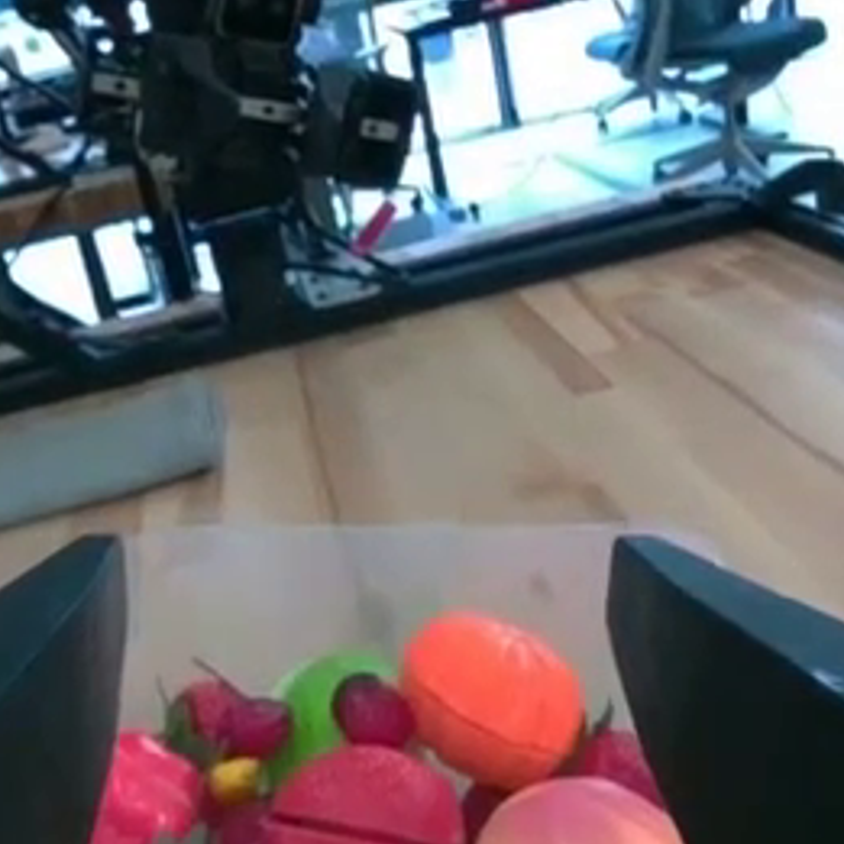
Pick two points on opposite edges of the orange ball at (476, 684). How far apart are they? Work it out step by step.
Physical size ≈ 5.4 cm
Edge pixels: (415, 630), (563, 761)
Apparent size = √((563 − 415)² + (761 − 630)²) = 198 px
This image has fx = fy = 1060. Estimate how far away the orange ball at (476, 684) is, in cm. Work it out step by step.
Distance from the camera = focal length × physical size / apparent size = 1060 × 5.4 / 198 = 28.9 cm
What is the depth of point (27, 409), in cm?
76.6
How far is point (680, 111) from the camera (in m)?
3.958
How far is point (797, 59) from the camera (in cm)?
342.7
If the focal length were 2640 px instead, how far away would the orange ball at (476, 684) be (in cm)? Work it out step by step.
Distance from the camera = focal length × physical size / apparent size = 2640 × 5.4 / 198 = 72.0 cm
